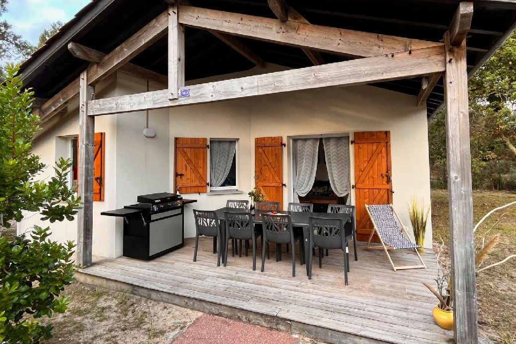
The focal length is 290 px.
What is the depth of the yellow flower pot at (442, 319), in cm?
249.6
